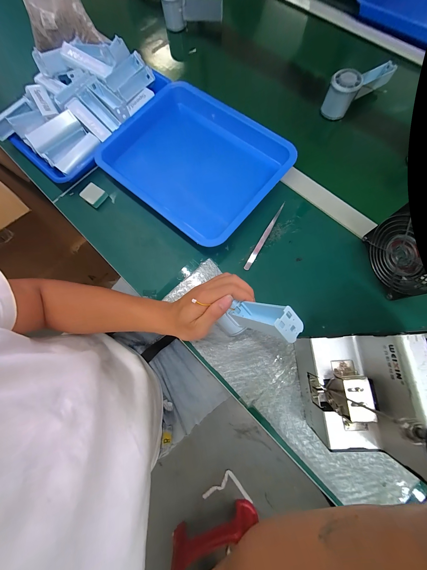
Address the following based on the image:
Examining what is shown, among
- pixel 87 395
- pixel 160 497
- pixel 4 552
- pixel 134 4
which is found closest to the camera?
pixel 4 552

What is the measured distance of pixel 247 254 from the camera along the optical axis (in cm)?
37.1

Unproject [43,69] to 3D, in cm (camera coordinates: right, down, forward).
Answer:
(-36.0, -45.5, 43.4)

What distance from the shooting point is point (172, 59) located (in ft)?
1.922

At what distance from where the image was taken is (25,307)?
0.306 meters

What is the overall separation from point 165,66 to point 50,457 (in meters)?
0.926

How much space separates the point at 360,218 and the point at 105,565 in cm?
54.5

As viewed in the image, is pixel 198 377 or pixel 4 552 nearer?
pixel 4 552

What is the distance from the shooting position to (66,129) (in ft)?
1.386

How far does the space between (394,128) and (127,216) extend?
1.966ft

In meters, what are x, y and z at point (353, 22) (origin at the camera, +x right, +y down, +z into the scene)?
(0.374, -0.699, 0.546)

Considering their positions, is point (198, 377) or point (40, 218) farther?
point (40, 218)

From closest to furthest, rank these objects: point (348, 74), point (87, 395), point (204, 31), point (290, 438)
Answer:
1. point (87, 395)
2. point (290, 438)
3. point (348, 74)
4. point (204, 31)

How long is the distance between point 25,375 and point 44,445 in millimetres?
67

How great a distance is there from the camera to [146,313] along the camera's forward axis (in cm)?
31.8

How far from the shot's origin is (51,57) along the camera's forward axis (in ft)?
1.419

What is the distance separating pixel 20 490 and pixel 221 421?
0.997 meters

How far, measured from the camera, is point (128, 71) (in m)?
0.439

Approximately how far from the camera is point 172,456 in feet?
3.227

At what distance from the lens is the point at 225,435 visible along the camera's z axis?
96.2cm

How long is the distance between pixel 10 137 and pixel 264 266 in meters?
0.608

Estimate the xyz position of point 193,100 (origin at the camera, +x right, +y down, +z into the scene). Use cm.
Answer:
(-4.2, -38.2, 42.5)

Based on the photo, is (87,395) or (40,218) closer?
(87,395)
